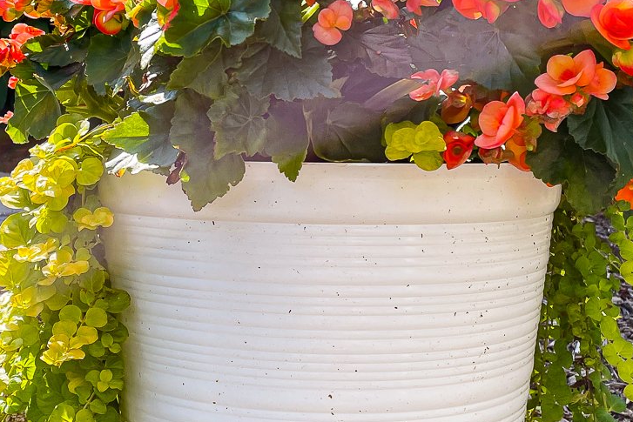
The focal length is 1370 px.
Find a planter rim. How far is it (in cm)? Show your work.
Pixel: (346, 195)
Endpoints: (104, 195), (560, 190)
Size in the image = √((560 − 104)² + (195 − 190)²) = 456 px
Actual size ≈ 35.7 cm
Distance from the camera = focal length × actual size / size in the image = 1370 × 35.7 / 456 = 107.3 cm
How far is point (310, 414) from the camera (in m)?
1.073
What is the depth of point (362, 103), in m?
1.086
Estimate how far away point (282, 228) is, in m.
1.071
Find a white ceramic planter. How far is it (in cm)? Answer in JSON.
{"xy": [330, 392], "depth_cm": 107.1}
